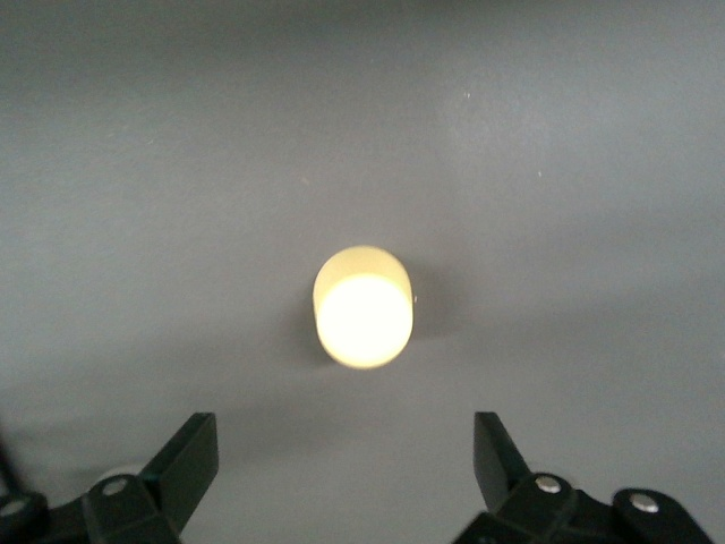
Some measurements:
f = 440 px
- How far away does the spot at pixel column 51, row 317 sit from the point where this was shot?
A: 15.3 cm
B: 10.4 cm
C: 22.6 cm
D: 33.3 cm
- D
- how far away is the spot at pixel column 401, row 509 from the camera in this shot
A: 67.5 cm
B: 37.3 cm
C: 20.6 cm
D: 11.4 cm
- B
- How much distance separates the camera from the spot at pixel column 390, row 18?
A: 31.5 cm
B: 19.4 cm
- A
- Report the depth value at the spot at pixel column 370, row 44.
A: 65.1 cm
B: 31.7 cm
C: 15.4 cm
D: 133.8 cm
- B
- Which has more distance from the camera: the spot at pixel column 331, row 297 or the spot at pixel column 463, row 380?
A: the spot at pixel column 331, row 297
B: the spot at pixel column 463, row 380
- B
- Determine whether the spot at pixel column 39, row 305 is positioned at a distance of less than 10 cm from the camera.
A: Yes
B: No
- B
